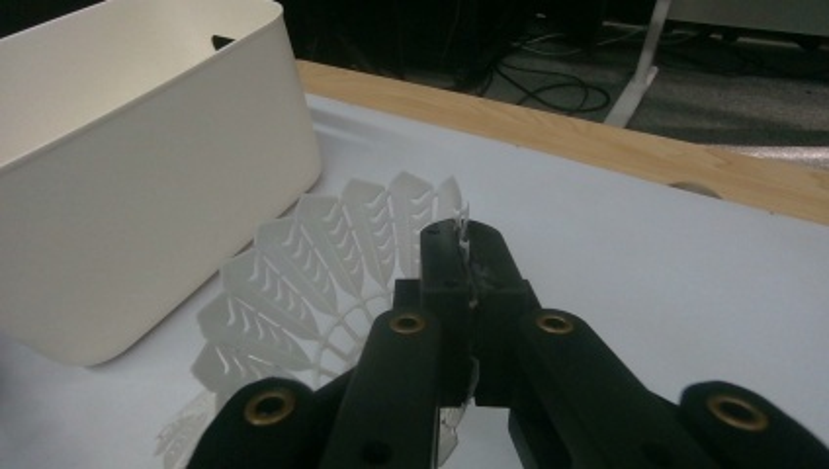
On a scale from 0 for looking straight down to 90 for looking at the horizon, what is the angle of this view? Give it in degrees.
42°.
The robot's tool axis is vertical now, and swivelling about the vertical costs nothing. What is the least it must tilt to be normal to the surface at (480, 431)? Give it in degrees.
0°.
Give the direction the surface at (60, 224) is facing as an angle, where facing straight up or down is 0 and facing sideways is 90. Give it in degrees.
87°.
